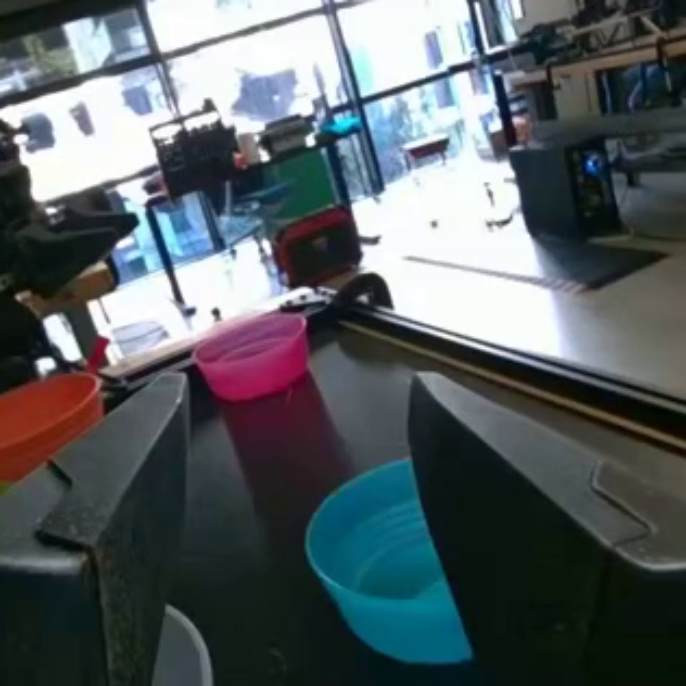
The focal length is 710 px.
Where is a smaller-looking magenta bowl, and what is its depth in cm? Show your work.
Pixel: (274, 359)
Edges: (202, 373), (307, 343)
Size in pixels = sqrt((307 - 202)**2 + (373 - 343)**2) = 109 px
Physical size ~ 10.3 cm
Distance = focal length * physical size / size in pixels = 710 * 10.3 / 109 = 67.1 cm
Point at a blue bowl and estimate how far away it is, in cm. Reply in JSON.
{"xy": [370, 548], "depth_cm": 38.2}
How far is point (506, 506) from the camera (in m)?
0.08
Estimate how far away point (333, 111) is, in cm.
441.6
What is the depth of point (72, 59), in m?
4.03
